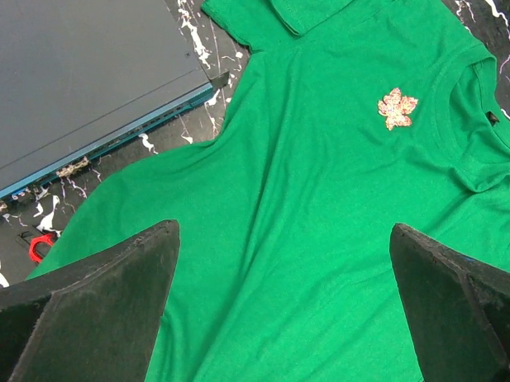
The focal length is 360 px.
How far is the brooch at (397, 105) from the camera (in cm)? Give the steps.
Actual span ≈ 4.2 cm
Edges: (390, 91), (408, 125)
Span in pixels = √((408 − 390)² + (125 − 91)²) = 38 px
Distance = focal length × actual span / span in pixels = 360 × 4.2 / 38 = 39.8 cm
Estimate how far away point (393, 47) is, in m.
0.395
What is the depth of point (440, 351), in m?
0.101
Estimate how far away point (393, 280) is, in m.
0.398
